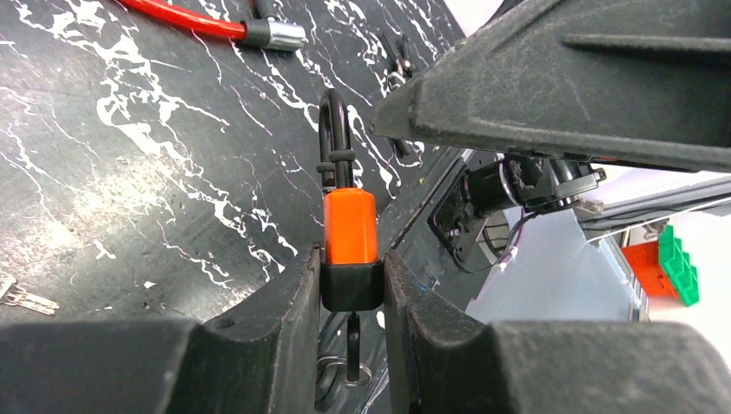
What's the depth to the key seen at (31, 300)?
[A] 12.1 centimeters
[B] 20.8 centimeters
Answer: [B]
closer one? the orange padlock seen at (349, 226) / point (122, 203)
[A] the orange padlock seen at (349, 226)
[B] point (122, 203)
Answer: [A]
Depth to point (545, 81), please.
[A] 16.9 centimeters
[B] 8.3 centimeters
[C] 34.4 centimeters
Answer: [B]
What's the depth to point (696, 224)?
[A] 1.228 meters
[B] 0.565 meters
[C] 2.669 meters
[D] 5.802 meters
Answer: [C]
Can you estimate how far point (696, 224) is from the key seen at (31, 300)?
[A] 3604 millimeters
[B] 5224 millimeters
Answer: [A]
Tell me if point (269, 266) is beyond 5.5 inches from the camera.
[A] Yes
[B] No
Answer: [A]
